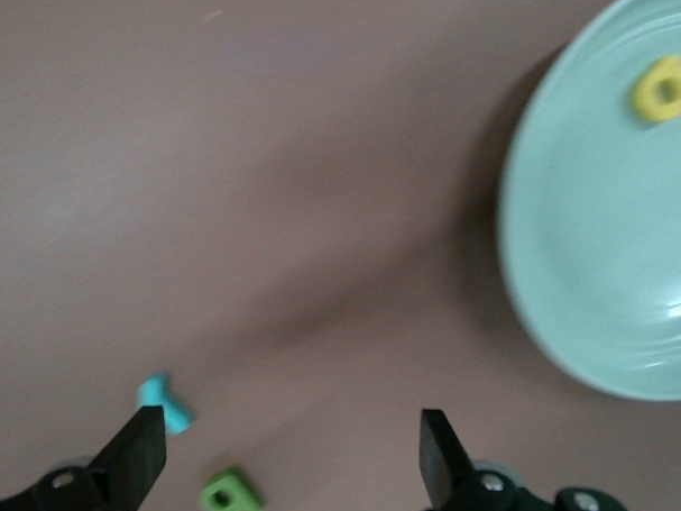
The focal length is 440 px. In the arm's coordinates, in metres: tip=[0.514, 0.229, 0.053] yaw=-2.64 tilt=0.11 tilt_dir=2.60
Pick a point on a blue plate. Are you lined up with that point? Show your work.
Blue plate: at (589, 210)
Going straight down, the gripper lands at: (296, 352)
Offset right in the image ~ 0.145 m
Offset up in the image ~ 0.071 m
Image right, in the arm's axes = (cos(yaw), sin(yaw)) = (cos(-2.64), sin(-2.64)) = (-0.877, -0.481)
Image up, in the arm's axes = (-sin(yaw), cos(yaw)) = (0.481, -0.877)
Move = offset right * image right + offset up * image up = 0.145 * (-0.877, -0.481) + 0.071 * (0.481, -0.877) = (-0.093, -0.132) m
New position = tip + move = (0.514, 0.229) + (-0.093, -0.132) = (0.421, 0.097) m
Length of the move = sqrt((-0.093)**2 + (-0.132)**2) = 0.161 m
Lined up (within 0.02 m)? 0.161 >= 0.02, so no
